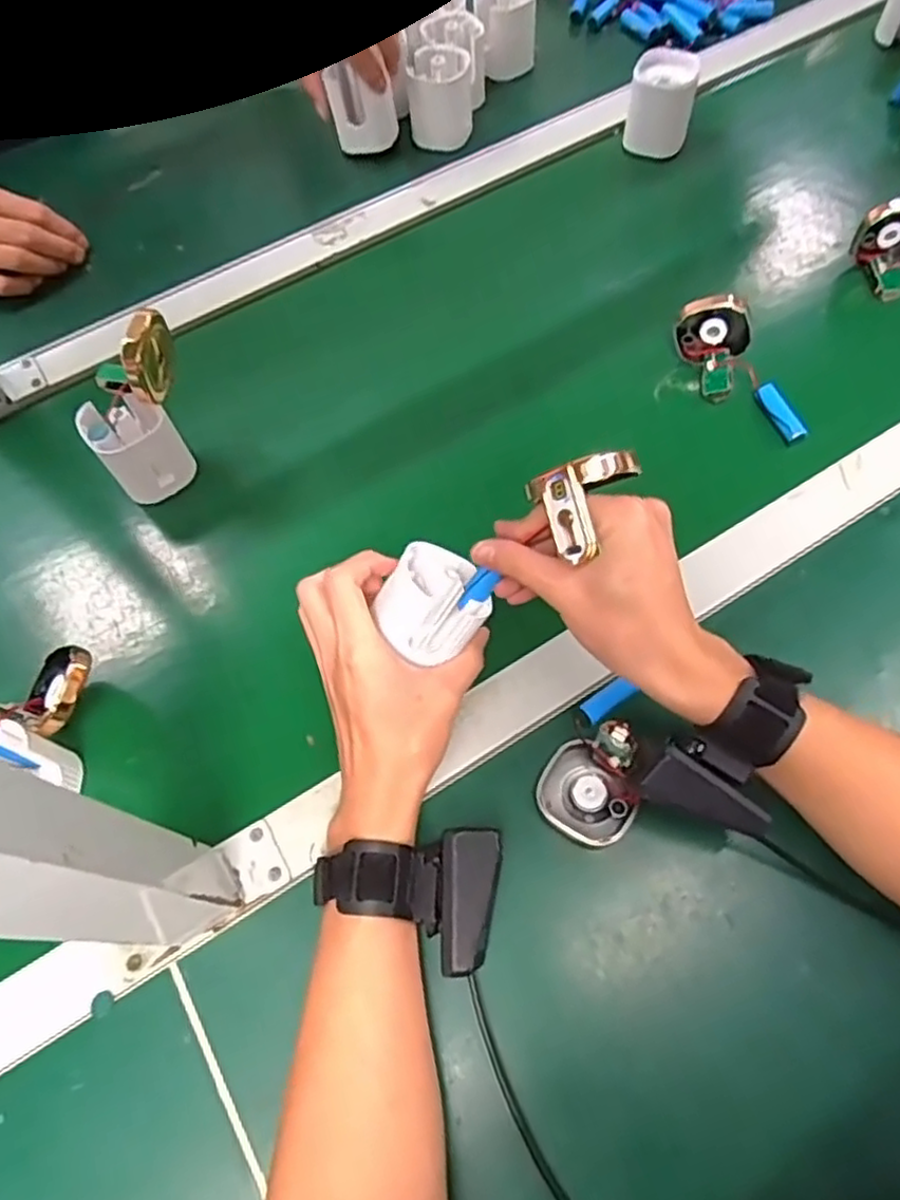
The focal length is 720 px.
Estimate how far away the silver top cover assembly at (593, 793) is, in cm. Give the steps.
Edge pixels: (548, 760), (621, 838)
Physical size ~ 6.1 cm
Size in pixels = sqrt((621 - 548)**2 + (838 - 760)**2) = 107 px
Distance from the camera = focal length * physical size / size in pixels = 720 * 6.1 / 107 = 41.0 cm
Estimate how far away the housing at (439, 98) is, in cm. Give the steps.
Edge pixels: (438, 43), (441, 153)
Physical size ~ 10.4 cm
Size in pixels = sqrt((441 - 438)**2 + (153 - 43)**2) = 110 px
Distance from the camera = focal length * physical size / size in pixels = 720 * 10.4 / 110 = 68.1 cm
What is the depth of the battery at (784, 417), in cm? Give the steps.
Edge pixels: (760, 385), (800, 441)
Physical size ~ 5.1 cm
Size in pixels = sqrt((800 - 760)**2 + (441 - 385)**2) = 69 px
Distance from the camera = focal length * physical size / size in pixels = 720 * 5.1 / 69 = 53.2 cm
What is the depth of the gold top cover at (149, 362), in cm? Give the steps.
Edge pixels: (154, 309), (154, 403)
Physical size ~ 6.2 cm
Size in pixels = 403 - 309 = 94 px
Distance from the camera = focal length * physical size / size in pixels = 720 * 6.2 / 94 = 47.5 cm
